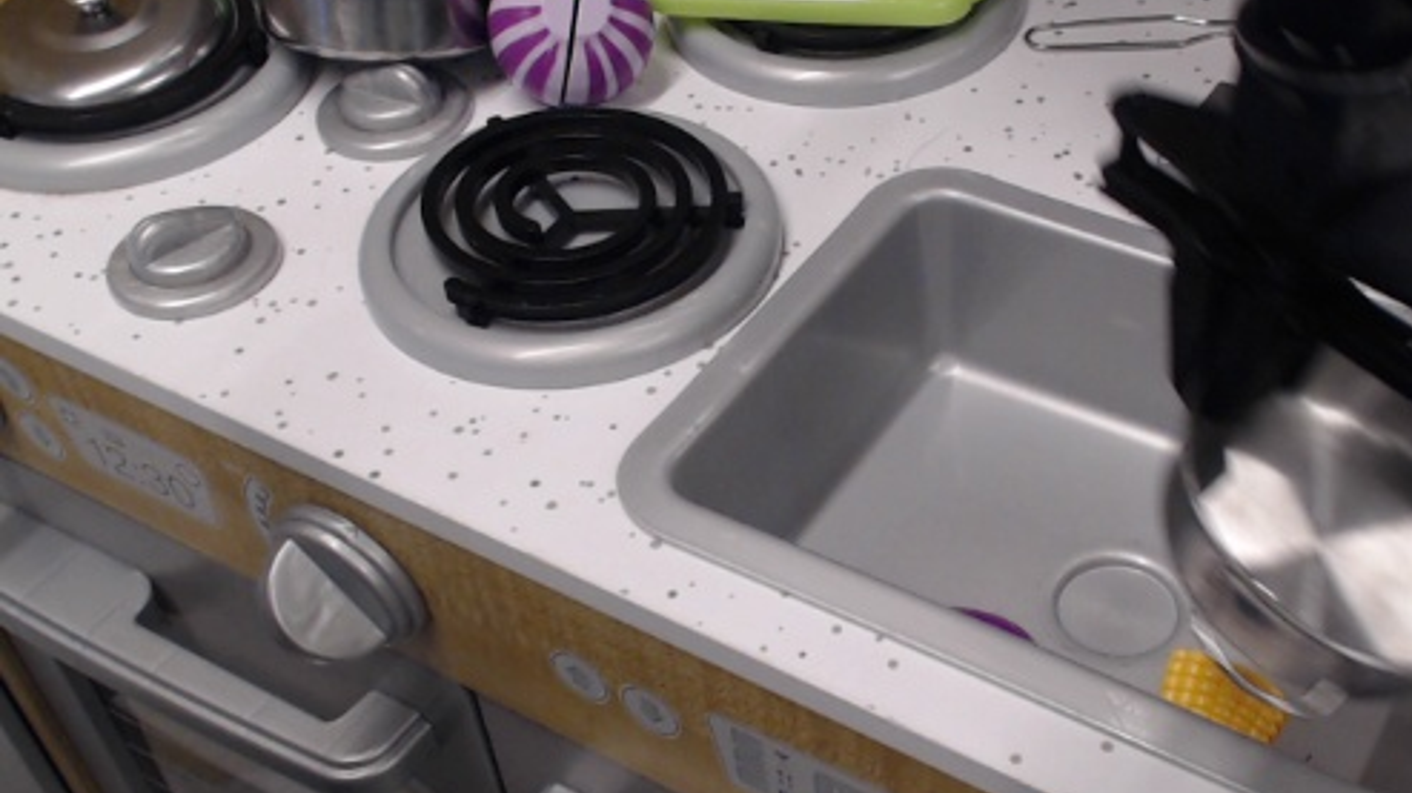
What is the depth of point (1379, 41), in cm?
35.0
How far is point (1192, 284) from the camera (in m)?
0.41
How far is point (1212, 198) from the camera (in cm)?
41.0
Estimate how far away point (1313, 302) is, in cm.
39.3
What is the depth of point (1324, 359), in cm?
42.7
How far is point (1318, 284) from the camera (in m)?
0.39
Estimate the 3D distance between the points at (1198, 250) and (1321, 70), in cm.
6.5
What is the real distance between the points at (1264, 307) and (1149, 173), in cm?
5.1
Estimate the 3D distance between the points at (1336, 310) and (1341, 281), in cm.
0.7
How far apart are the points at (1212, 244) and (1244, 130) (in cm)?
3.5
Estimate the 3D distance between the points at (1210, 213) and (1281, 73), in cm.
6.1
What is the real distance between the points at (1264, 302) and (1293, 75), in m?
0.06
